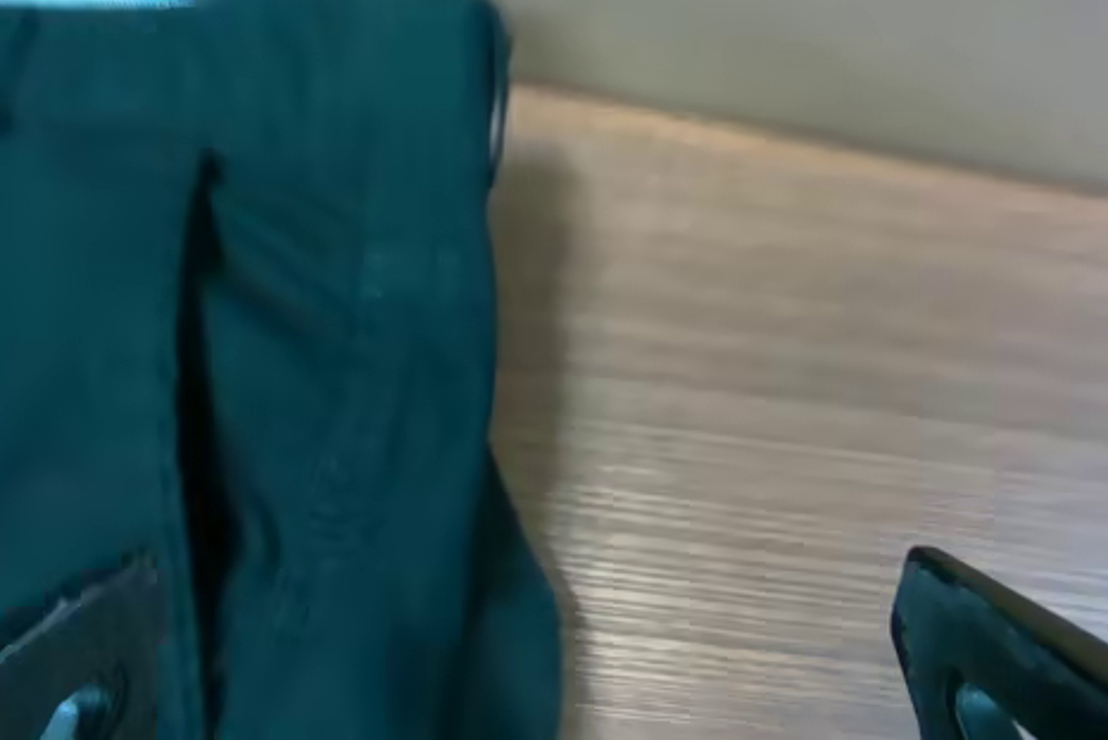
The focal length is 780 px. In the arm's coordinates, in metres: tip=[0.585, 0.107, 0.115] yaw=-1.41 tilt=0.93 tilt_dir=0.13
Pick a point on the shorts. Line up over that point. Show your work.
Shorts: pixel (86, 312)
Spot straight below the gripper: (513, 645)
Error right in the picture ≈ -0.093 m
Error up in the picture ≈ 0.060 m
Picture right, in the arm's axes = (cos(yaw), sin(yaw)) = (cos(-1.41), sin(-1.41)) = (0.160, -0.987)
Picture up, in the arm's axes = (-sin(yaw), cos(yaw)) = (0.987, 0.160)
Move = error right × picture right + error up × picture up = -0.093 × (0.160, -0.987) + 0.060 × (0.987, 0.160) = (0.044, 0.101) m
New position = tip + move = (0.585, 0.107) + (0.044, 0.101) = (0.629, 0.208) m
Length of the move = √(0.044² + 0.101²) = 0.110 m
Lined up to begin with (within 0.02 m)? 0.110 ≥ 0.02, so no
